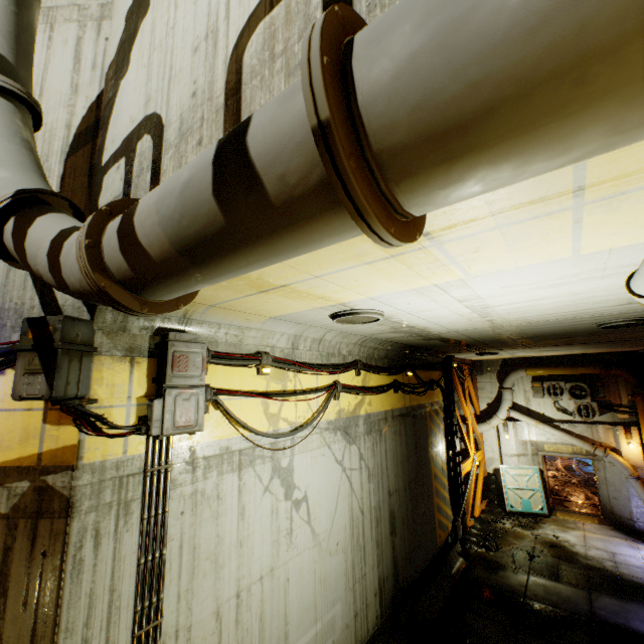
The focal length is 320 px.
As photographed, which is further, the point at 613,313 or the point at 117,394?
the point at 613,313

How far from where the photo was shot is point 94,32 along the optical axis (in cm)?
423

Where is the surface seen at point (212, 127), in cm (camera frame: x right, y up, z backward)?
(-77, 137, -227)

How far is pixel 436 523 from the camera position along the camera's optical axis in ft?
33.8

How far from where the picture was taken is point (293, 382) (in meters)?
5.88

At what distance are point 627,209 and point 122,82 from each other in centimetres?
493

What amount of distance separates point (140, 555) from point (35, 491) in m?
1.27

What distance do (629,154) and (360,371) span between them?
21.4 ft

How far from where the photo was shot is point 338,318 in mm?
4836

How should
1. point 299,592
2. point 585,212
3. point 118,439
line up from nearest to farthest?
point 585,212, point 118,439, point 299,592

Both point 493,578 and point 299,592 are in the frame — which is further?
point 493,578

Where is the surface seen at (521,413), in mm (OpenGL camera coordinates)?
(9702, -4423, -15641)

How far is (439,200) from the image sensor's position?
0.86m

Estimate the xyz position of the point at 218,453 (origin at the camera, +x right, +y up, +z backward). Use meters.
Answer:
(-1.44, -1.83, -4.48)

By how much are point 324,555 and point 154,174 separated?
21.6 ft

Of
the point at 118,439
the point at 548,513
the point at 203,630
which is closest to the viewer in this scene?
the point at 118,439

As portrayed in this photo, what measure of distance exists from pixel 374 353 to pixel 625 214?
21.5ft

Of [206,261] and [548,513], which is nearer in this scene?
[206,261]

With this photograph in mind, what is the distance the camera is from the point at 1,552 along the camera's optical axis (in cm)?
309

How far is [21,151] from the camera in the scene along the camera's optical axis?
2668mm

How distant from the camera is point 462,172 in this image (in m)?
0.76

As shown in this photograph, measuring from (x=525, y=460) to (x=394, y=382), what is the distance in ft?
37.0

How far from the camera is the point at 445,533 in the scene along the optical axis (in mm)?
10812
